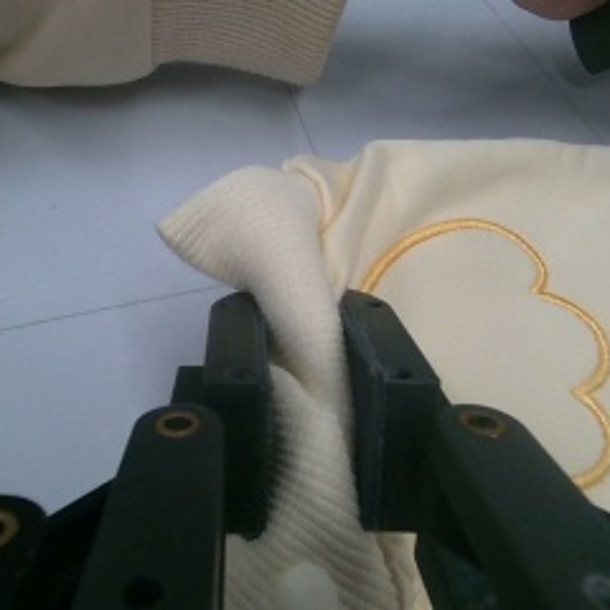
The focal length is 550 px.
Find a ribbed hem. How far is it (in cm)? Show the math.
Location: (263, 36)
Edge pixels: (153, 41), (329, 41)
Size in the image = 329 - 153 = 176 px
True size ~ 5.5 cm
Depth = focal length * true size / size in the image = 550 * 5.5 / 176 = 17.2 cm
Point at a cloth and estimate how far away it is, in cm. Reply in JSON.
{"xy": [580, 288], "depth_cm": 12.7}
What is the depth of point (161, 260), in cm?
16.4
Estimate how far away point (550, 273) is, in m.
0.13
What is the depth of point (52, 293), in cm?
15.9
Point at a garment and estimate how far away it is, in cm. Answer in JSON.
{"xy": [39, 44], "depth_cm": 17.3}
